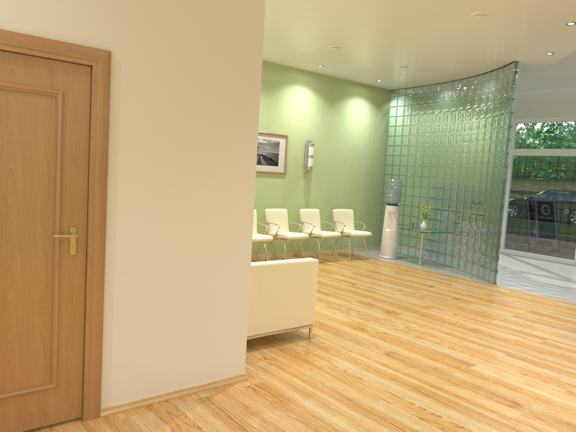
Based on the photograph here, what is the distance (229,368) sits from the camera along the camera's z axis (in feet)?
11.5

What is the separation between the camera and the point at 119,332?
9.80 feet

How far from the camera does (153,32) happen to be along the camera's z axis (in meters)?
2.93

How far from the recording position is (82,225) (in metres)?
2.80

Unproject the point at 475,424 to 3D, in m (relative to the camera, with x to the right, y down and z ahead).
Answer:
(1.18, 1.32, 3.14)

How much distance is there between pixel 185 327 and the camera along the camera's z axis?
3263 mm

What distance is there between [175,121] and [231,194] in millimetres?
616

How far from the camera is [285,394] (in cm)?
341

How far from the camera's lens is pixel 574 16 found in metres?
5.29

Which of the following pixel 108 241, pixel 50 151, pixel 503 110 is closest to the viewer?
pixel 50 151

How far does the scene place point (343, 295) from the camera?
20.9ft

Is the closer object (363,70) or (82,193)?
(82,193)

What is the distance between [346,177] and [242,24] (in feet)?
22.1

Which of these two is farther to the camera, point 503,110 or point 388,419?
point 503,110

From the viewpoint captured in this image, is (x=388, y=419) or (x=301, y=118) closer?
(x=388, y=419)

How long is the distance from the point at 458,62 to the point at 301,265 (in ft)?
16.2

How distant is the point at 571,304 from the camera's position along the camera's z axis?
21.8ft

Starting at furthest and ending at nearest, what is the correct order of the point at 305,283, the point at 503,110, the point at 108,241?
the point at 503,110 → the point at 305,283 → the point at 108,241

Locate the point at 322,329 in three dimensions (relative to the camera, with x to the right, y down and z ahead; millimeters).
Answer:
(340, 1114, 4903)

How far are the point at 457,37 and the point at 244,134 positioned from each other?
13.7ft

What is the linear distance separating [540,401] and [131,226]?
3.06 m

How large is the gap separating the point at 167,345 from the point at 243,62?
1.91m

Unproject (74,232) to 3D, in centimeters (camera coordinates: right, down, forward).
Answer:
(-118, 9, 277)
